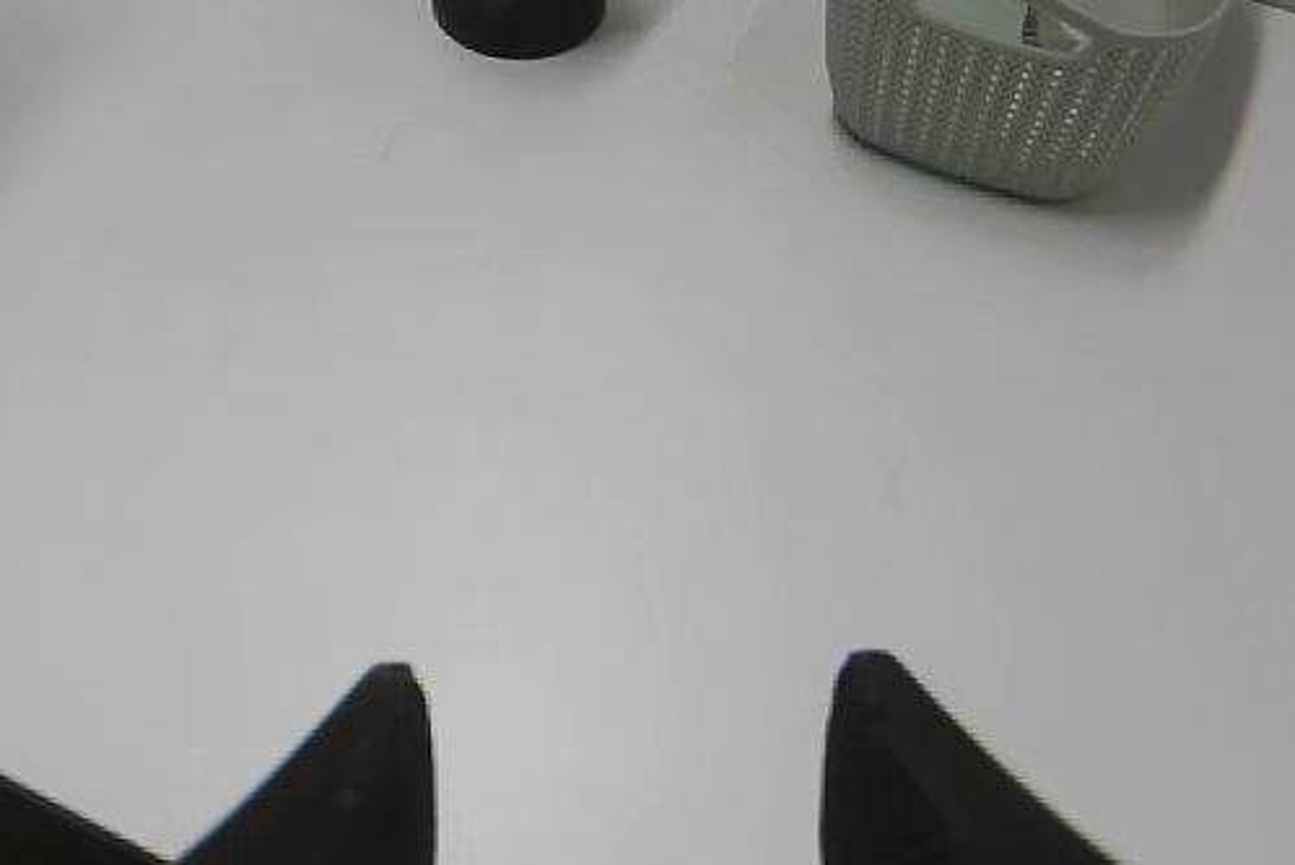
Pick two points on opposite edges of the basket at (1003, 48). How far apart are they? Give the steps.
Real span ≈ 13.7 cm
Edge pixels: (829, 58), (1202, 58)
Span in pixels = 1202 − 829 = 373 px
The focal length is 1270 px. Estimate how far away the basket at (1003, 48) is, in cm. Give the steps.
Distance = focal length × real span / span in pixels = 1270 × 13.7 / 373 = 46.6 cm
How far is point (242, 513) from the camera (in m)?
0.41
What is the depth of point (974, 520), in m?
0.42
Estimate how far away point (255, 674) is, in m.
0.38
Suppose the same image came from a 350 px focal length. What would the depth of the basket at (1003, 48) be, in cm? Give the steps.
Distance = focal length × real span / span in pixels = 350 × 13.7 / 373 = 12.9 cm
